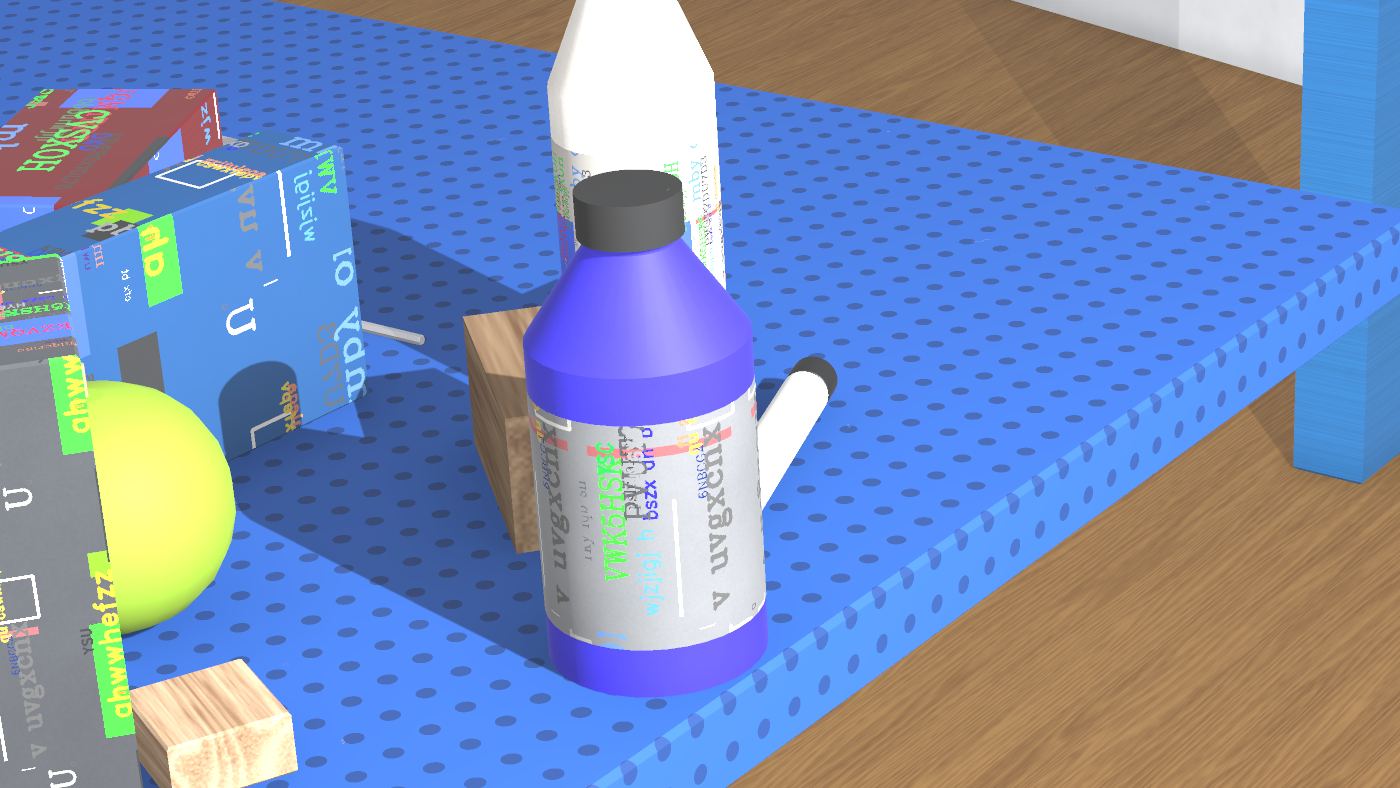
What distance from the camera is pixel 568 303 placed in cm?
84.1

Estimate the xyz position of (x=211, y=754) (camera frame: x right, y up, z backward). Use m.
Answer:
(-0.130, -0.096, -0.826)

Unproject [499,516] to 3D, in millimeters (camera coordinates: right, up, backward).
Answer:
(-64, -39, -980)

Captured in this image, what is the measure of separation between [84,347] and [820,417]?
24.4cm

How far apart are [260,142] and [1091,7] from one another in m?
3.251

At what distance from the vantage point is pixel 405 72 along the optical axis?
1413 millimetres

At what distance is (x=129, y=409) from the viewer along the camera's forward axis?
897 millimetres

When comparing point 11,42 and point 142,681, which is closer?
point 142,681

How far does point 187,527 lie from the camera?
89.1cm

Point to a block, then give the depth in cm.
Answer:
[213,729], 82.7 cm

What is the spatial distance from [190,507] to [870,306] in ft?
1.045

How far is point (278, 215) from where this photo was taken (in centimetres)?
102.2

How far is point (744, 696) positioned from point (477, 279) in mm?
338

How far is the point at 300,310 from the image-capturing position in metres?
1.040

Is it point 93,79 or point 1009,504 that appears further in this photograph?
point 93,79

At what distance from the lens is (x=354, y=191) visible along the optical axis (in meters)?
1.269

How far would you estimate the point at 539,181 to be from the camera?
1.267m

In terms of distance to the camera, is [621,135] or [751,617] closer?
[751,617]
